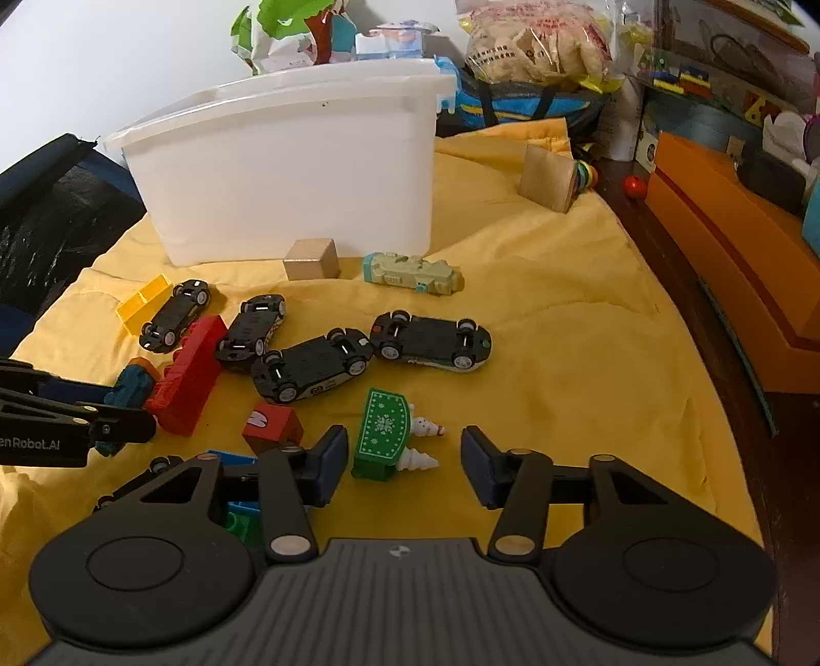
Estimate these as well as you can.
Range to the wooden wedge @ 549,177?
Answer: 13.5 inches
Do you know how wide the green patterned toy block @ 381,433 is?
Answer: 0.8 inches
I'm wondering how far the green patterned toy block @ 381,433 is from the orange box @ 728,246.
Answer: 13.0 inches
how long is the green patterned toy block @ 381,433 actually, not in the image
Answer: 1.5 inches
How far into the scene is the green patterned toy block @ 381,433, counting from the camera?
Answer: 6.0 inches
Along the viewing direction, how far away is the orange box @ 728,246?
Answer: 9.4 inches
